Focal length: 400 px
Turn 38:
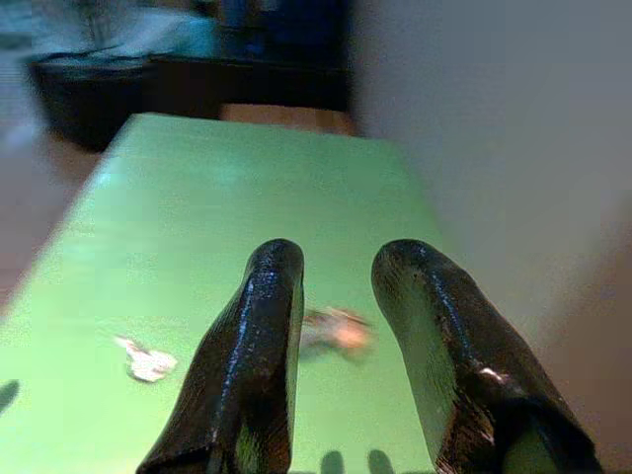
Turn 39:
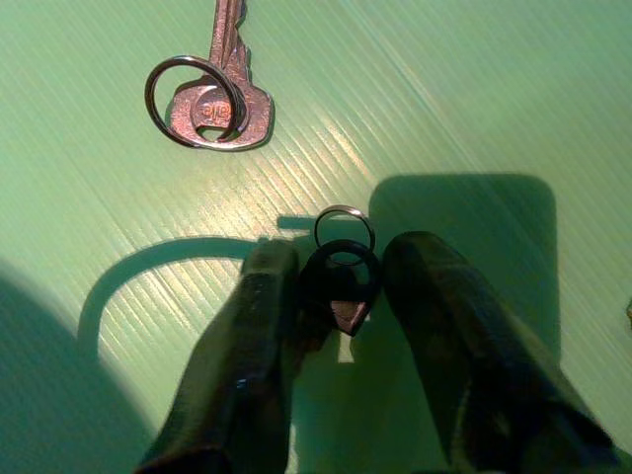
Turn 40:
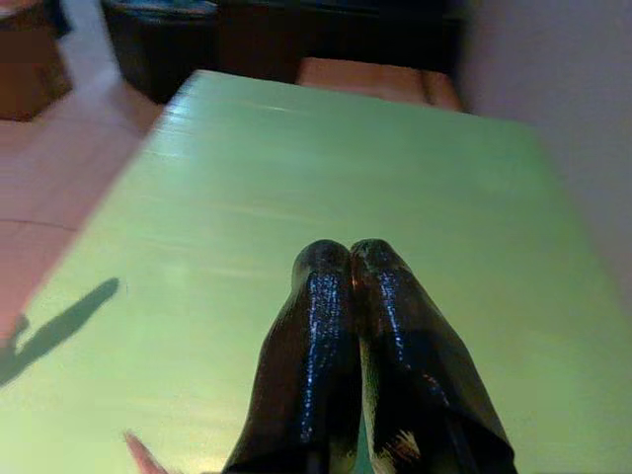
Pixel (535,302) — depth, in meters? 0.313 m
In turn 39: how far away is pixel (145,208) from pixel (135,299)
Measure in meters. 0.026 m
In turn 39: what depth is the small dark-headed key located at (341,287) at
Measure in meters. 0.109 m
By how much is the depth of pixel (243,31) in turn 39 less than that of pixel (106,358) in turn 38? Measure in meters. 0.199 m
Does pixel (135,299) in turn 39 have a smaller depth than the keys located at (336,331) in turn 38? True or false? true
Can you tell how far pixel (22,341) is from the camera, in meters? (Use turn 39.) 0.115 m
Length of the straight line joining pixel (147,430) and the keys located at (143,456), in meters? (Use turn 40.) 0.013 m
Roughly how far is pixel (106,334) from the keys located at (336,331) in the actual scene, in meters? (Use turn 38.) 0.190 m
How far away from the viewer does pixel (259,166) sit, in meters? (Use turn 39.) 0.113 m
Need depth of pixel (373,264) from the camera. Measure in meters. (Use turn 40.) 0.081 m
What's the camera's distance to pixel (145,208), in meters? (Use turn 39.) 0.113 m
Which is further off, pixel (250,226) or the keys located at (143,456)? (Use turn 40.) pixel (250,226)
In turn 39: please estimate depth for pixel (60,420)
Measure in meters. 0.114 m
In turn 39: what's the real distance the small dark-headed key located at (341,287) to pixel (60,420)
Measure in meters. 0.089 m
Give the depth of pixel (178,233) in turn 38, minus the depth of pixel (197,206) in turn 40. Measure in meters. 0.089 m
